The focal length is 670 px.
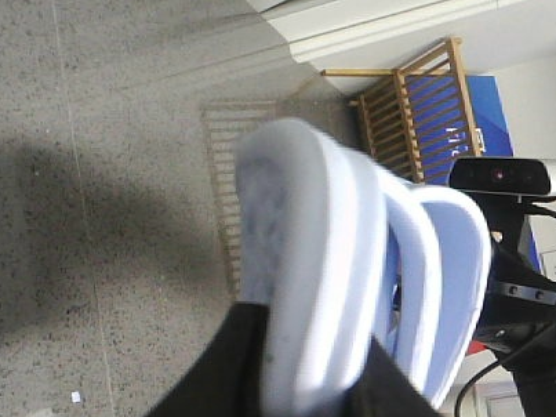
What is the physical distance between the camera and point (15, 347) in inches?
14.82

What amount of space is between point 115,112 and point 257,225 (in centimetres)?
44.3

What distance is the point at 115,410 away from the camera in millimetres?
454

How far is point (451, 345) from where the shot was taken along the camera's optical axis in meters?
0.186

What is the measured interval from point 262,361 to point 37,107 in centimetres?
39.2

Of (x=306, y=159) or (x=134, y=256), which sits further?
(x=134, y=256)

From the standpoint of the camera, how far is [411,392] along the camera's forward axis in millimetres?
90

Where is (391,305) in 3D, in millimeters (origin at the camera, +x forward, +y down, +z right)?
(167, 24, 28)

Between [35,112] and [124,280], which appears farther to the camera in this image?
[124,280]

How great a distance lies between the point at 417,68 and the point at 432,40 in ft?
0.602

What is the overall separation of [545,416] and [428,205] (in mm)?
379

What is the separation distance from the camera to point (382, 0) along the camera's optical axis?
111.0 cm

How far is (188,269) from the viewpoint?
611mm

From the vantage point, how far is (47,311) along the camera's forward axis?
0.410 m

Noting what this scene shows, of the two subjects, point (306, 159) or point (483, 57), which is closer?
point (306, 159)

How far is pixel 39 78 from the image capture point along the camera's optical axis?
1.494 ft

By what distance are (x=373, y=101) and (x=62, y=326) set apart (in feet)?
4.499

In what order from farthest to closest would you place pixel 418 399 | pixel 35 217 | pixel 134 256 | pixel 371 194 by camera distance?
pixel 134 256 > pixel 35 217 > pixel 371 194 > pixel 418 399

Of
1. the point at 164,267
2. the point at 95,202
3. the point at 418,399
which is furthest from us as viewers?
the point at 164,267

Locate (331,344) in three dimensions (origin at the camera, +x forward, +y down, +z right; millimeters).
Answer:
(94, 19, 8)

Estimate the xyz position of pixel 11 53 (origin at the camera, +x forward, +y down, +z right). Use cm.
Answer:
(43.1, -9.7, -16.6)

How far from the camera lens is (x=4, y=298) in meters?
0.377

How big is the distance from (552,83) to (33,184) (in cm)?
155.2
